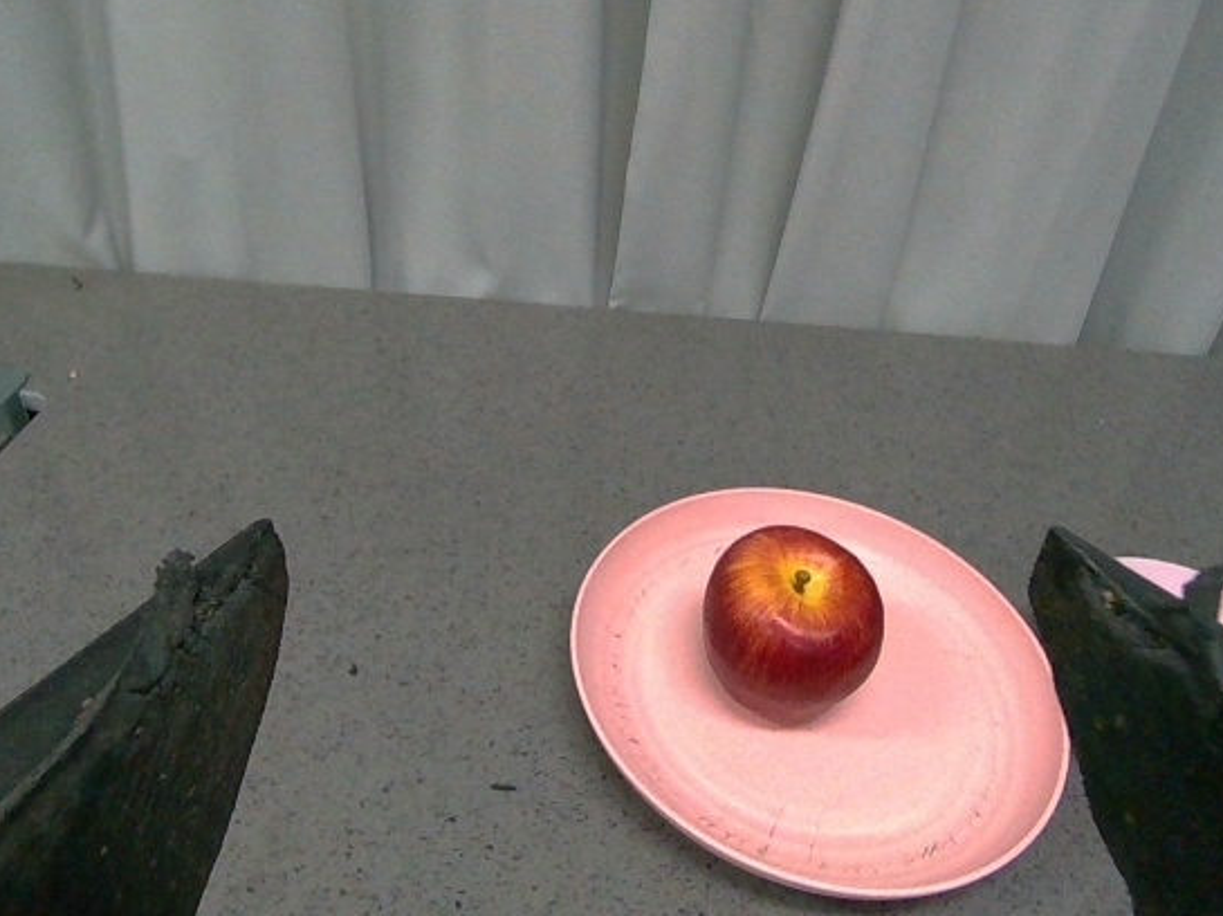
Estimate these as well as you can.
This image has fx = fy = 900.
Does the apple have a width larger than 30mm? Reply YES or NO.
=> YES.
For reaching the apple, does the plate at (x=912, y=791) go up or down in the picture?
=> Up.
